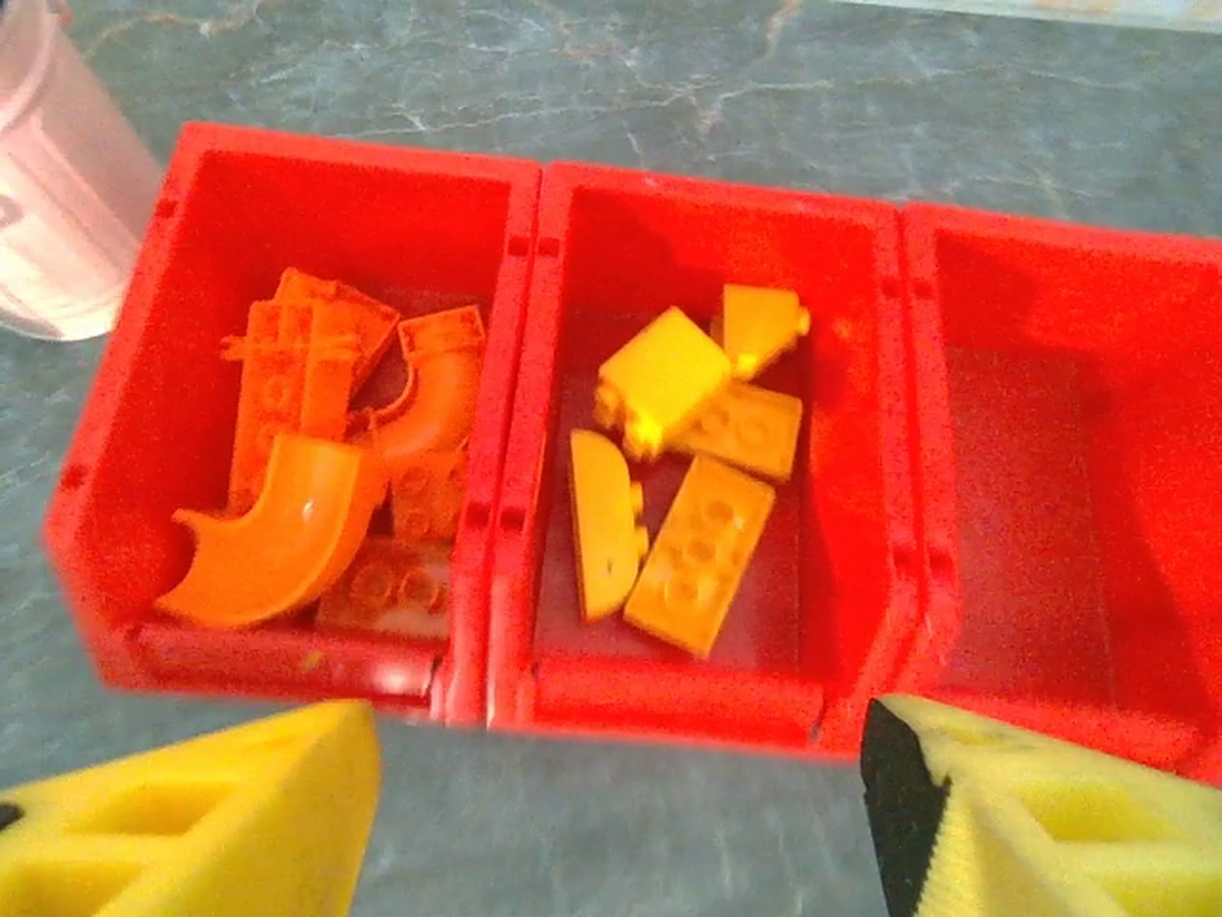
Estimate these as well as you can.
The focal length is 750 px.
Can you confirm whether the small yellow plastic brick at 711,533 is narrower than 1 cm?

no

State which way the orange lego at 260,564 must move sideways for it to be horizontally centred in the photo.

right

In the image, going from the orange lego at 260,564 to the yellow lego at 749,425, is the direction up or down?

up

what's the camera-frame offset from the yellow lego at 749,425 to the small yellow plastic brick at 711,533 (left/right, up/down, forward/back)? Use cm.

left by 1.9 cm, then down by 4.0 cm, then back by 2.8 cm

